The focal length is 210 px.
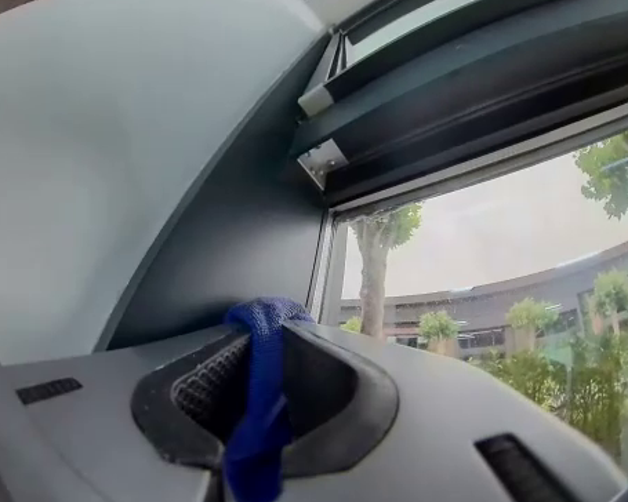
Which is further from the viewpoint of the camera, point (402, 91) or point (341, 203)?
point (341, 203)

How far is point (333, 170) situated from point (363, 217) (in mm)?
61

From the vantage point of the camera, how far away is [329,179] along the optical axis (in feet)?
0.710

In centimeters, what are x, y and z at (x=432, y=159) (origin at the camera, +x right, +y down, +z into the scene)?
(10.7, -7.6, 16.5)

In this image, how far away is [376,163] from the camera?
19.6cm

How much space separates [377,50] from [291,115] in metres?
0.108

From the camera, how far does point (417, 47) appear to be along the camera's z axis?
130 mm

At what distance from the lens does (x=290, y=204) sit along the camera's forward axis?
6.63 inches

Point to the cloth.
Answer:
(258, 403)

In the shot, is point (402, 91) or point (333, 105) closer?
point (402, 91)

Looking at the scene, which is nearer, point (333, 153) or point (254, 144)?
point (254, 144)

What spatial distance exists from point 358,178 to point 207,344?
0.617 feet

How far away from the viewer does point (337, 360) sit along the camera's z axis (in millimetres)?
74

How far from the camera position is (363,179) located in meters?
0.196

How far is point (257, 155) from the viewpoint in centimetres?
14.3

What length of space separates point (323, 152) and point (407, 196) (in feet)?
0.309

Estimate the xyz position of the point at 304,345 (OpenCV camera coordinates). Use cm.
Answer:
(-0.3, 4.2, 9.1)

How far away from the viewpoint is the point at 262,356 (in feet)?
0.333
